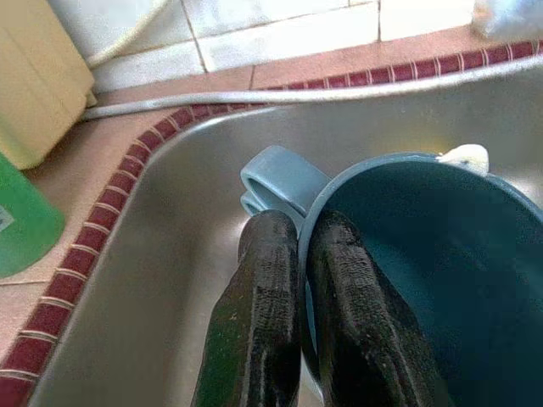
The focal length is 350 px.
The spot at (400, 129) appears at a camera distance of 32.3 cm.
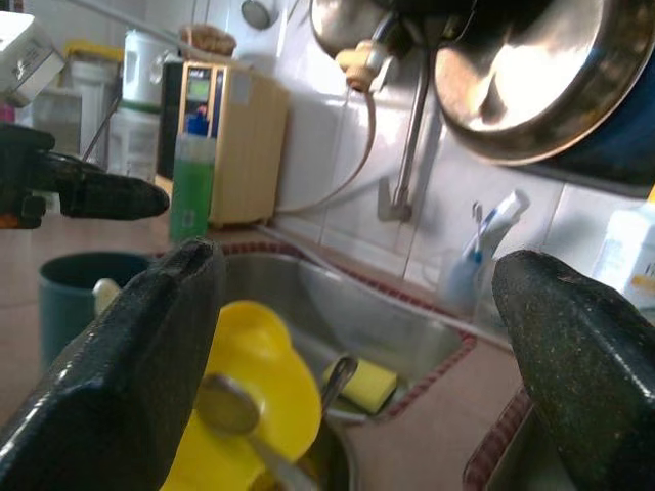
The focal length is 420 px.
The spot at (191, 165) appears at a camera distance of 62.9 cm.
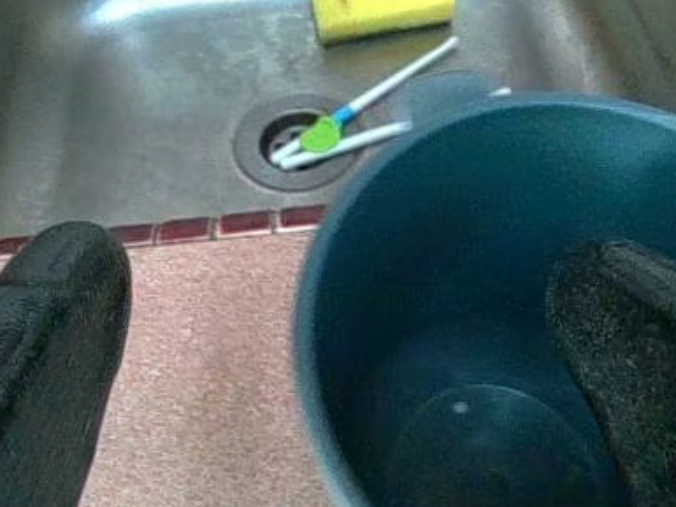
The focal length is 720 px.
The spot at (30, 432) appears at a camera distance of 6.6 cm.
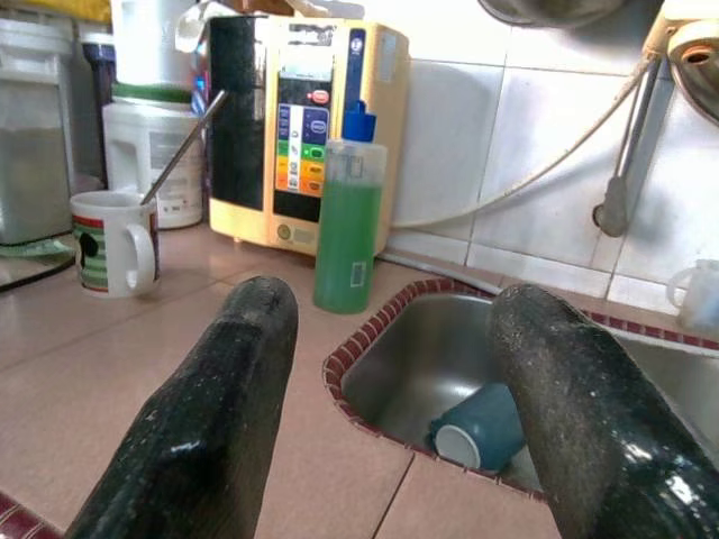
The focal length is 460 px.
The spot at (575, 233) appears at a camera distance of 60.0 cm.
